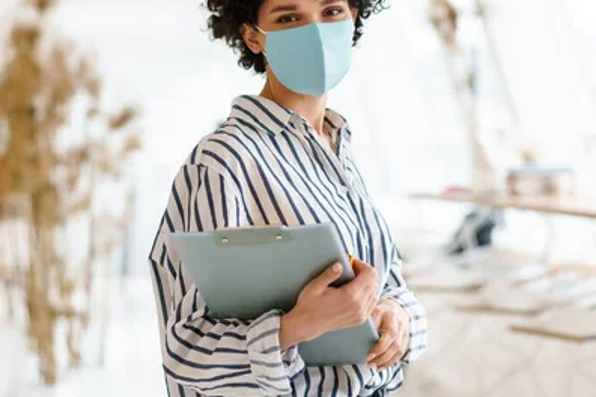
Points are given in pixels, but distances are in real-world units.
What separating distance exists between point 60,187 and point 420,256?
90.8 inches

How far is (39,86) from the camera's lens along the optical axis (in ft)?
18.4

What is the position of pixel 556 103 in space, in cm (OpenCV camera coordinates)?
(152, -56, 571)

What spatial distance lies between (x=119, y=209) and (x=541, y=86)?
6.19 m

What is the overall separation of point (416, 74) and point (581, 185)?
9.95ft

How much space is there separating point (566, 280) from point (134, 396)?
9.72 feet

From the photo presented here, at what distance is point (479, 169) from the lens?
4929 millimetres

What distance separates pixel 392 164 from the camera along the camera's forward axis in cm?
919

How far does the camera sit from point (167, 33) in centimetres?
1097

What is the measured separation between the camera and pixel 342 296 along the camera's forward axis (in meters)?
1.18

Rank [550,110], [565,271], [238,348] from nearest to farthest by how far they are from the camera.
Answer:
[238,348], [565,271], [550,110]

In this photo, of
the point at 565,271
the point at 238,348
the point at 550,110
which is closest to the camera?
the point at 238,348

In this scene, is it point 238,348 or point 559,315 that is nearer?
point 238,348

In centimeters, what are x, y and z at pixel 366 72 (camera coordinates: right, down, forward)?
(65, -120, 928)

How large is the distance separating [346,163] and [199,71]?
34.4ft

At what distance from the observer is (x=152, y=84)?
11544 millimetres

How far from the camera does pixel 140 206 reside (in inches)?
455

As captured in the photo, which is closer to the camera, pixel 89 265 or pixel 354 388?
pixel 354 388

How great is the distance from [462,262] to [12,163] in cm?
265

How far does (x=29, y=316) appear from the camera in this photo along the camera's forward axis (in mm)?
5579

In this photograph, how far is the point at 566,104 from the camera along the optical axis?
18.5ft

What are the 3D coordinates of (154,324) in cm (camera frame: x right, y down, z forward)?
(-129, 113, 881)

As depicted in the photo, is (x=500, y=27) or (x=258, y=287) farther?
(x=500, y=27)
